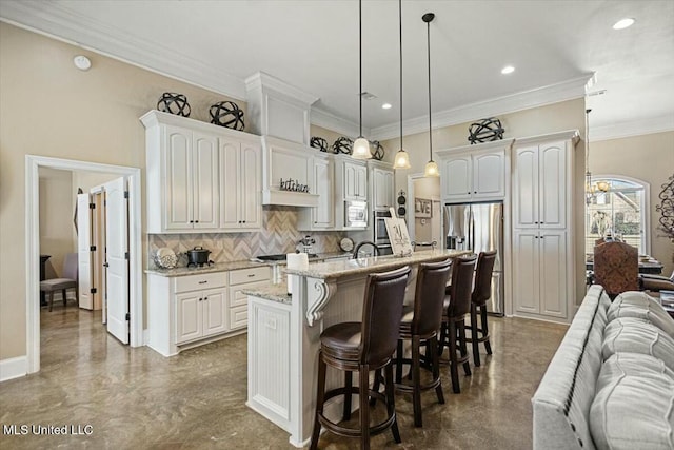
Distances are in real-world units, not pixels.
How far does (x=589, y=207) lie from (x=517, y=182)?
4244 millimetres

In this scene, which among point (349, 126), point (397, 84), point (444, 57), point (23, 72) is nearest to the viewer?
point (23, 72)

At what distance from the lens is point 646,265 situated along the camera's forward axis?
17.4 ft

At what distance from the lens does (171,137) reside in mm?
3811

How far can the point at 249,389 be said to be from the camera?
2539 millimetres

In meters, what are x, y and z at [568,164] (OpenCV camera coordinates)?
(3.12, -0.81, 4.62)

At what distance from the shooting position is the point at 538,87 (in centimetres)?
504

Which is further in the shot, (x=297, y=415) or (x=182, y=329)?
(x=182, y=329)

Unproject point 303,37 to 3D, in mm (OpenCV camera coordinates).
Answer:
(-358, -2025, 3701)

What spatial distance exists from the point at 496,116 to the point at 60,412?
637 cm

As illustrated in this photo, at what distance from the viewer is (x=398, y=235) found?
3.07 m

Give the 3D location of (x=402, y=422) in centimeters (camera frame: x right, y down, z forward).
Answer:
(45, 136, 236)

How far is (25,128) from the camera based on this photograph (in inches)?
123

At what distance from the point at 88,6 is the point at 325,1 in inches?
86.1

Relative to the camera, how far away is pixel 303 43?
383 cm

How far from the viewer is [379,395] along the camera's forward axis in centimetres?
220

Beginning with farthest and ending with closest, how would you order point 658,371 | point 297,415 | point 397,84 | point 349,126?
point 349,126 > point 397,84 > point 297,415 > point 658,371

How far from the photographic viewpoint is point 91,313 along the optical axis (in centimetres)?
534

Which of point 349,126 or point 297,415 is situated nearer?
point 297,415

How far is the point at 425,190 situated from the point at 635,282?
13.9 ft

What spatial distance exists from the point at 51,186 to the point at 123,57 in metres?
4.09

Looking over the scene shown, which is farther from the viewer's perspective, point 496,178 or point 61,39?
point 496,178

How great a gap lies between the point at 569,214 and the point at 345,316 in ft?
12.6
